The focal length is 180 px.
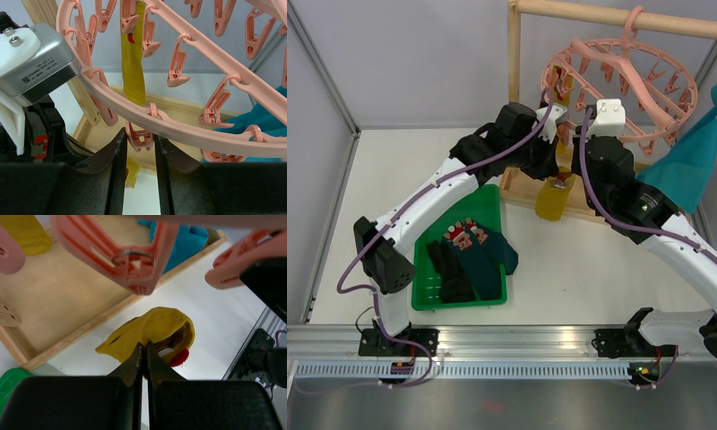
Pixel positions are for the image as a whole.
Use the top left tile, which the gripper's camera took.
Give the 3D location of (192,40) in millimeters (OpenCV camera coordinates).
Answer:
(47, -63, 163)

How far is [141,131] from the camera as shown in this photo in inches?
5.35

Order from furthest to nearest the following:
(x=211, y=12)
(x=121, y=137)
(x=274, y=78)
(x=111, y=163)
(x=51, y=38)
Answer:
(x=274, y=78) → (x=211, y=12) → (x=121, y=137) → (x=51, y=38) → (x=111, y=163)

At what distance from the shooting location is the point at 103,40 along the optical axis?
0.597 m

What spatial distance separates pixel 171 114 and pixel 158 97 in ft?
0.238

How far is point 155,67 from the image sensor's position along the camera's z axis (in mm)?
703

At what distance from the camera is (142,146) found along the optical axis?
0.138 m

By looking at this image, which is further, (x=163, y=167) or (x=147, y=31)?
(x=147, y=31)

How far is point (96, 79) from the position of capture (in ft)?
0.439

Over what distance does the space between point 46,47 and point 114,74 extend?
595 mm

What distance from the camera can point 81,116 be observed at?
1.892 feet

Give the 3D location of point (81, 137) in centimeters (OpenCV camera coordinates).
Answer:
(-17.9, 8.5, 51.3)

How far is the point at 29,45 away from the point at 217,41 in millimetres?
626

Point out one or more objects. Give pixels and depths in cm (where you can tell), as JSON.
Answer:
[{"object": "clipped yellow sock", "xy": [133, 67]}, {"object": "single peg", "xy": [139, 140], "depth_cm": 13.7}]

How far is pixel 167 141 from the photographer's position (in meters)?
0.111

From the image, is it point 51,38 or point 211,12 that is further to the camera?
point 211,12

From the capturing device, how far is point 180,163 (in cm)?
7.5

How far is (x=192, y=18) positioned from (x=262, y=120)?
353 millimetres
